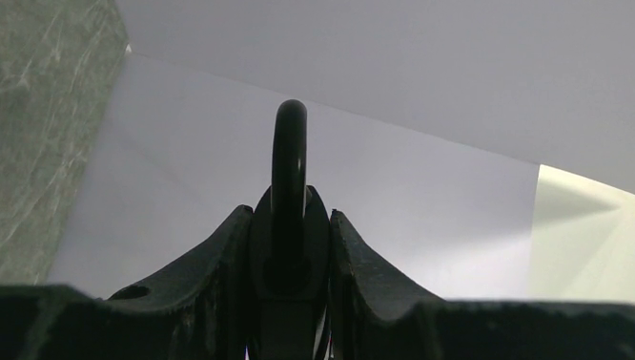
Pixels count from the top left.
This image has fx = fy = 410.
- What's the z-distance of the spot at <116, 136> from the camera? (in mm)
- Roughly 713 mm
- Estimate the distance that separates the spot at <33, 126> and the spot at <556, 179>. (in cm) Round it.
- Roughly 101 cm
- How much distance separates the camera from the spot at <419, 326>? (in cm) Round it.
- Roughly 4 cm
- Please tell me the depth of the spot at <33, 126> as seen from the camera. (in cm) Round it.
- Roughly 45 cm
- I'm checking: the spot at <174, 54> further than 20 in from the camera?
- Yes
